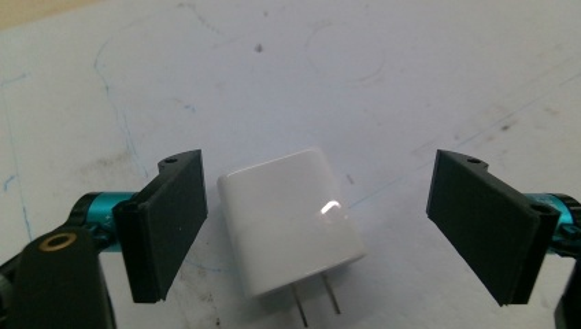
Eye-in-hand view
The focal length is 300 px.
How far off is the surface at x=341, y=65 from whoever took this picture, in cm?
About 18.3 centimeters.

How far off is the white mat at x=384, y=88 from whoever took this picture, in cm?
About 17.6 centimeters.

How far off is the white charger at x=292, y=220 from whoever took this picture, in cm?
About 11.5 centimeters.

How far off is the surface at x=107, y=159 from whoever took this picture, in cm?
About 15.3 centimeters.

How far off is the surface at x=511, y=191 from whoever took this picture, in cm?
About 7.6 centimeters.

How far off is the surface at x=22, y=77 from whoever took this picture, in cm?
About 17.6 centimeters.

The surface at x=7, y=237 or the surface at x=314, y=229: which one is farther away from the camera?
The surface at x=7, y=237.

